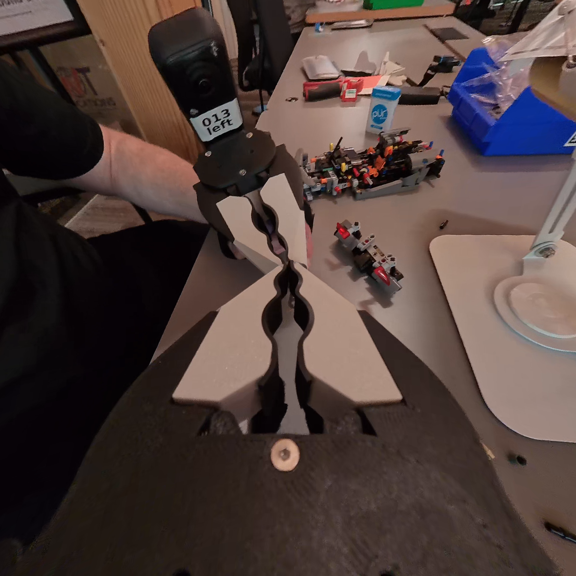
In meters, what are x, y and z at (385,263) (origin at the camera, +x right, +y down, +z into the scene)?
(0.098, -0.024, 0.244)

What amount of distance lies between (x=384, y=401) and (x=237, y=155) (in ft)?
0.71

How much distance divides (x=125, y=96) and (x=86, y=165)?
351 mm

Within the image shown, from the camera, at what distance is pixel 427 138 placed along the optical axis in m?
0.48

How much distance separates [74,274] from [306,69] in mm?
903

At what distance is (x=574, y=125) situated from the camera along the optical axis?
1.222 feet

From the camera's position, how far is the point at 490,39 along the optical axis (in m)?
0.41

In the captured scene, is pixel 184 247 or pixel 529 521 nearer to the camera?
pixel 529 521

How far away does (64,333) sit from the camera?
0.754 feet

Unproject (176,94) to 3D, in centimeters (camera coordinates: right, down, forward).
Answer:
(-7.5, -12.9, 16.2)

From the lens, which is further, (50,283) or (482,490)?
(50,283)

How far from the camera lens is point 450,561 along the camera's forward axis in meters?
0.04

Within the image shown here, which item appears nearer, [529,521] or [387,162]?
[529,521]

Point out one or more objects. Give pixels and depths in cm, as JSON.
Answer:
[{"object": "small grey-and-red sub-assembly", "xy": [369, 258], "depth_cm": 27.7}, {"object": "small white-and-blue container", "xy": [385, 109], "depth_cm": 45.9}, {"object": "long lego chassis", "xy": [370, 168], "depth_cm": 38.6}]

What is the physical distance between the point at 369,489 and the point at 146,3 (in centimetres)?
71.1

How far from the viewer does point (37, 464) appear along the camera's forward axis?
222 mm

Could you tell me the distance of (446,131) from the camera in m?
0.49

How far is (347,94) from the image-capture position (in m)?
0.61
